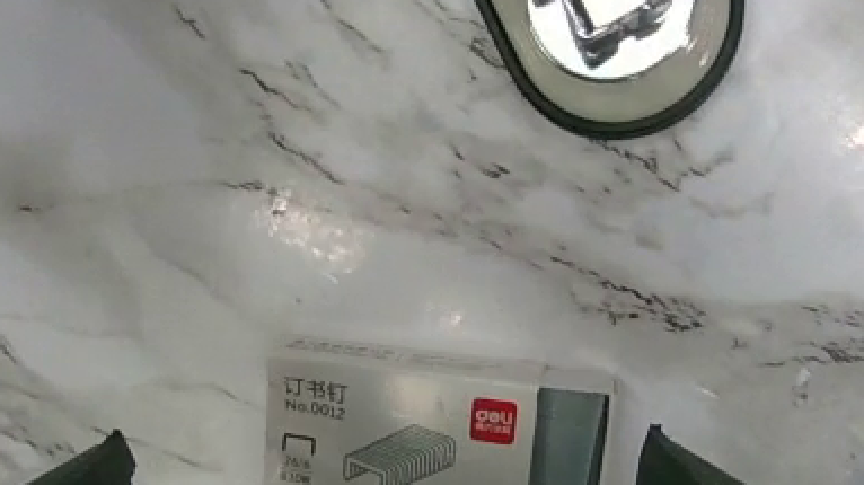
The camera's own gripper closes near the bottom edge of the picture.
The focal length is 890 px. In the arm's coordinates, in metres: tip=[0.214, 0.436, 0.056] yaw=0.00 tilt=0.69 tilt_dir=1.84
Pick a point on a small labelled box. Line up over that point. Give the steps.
Small labelled box: pixel (416, 434)
Going straight down, the gripper lands at: (413, 425)
Gap right in the image: about 0.001 m
Gap up in the image: about -0.002 m
Image right, in the arm's axes = (cos(yaw), sin(yaw)) = (cos(0.00), sin(0.00)) = (1.000, 0.000)
Image up, in the arm's axes = (-sin(yaw), cos(yaw)) = (0.000, 1.000)
Move = gap right * image right + gap up * image up = 0.001 * (1.000, 0.000) + (-0.002) * (0.000, 1.000) = (0.001, -0.002) m
Target = tip + move = (0.214, 0.436) + (0.001, -0.002) = (0.215, 0.434) m
Length of the move = sqrt(0.001^2 + (-0.002)^2) = 0.002 m
Lined up to begin with (within 0.02 m)? 0.002 < 0.02, so yes
